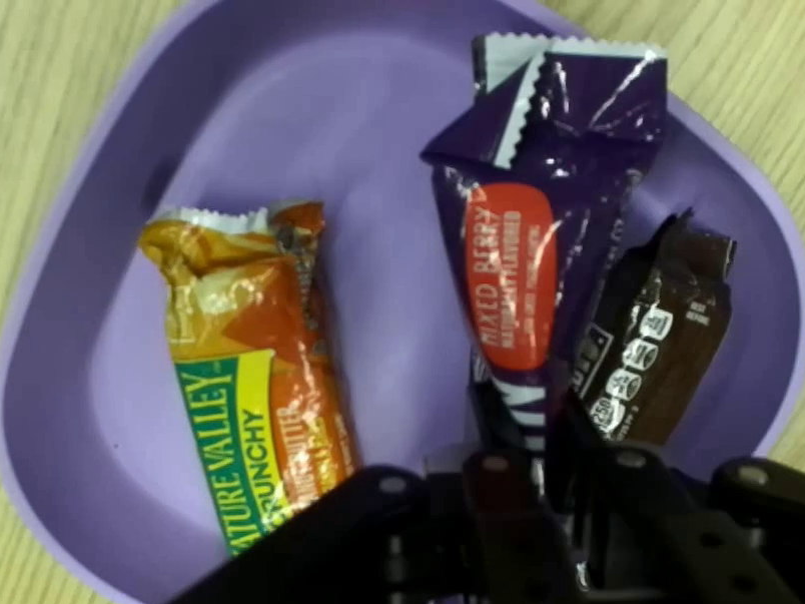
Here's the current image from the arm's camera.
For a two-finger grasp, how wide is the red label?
Around 1.7 cm, I'd say.
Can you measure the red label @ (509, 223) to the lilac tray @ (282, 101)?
That's roughly 7.7 cm.
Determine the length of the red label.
That's around 3.6 cm.
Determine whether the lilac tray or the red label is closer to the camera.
That would be the red label.
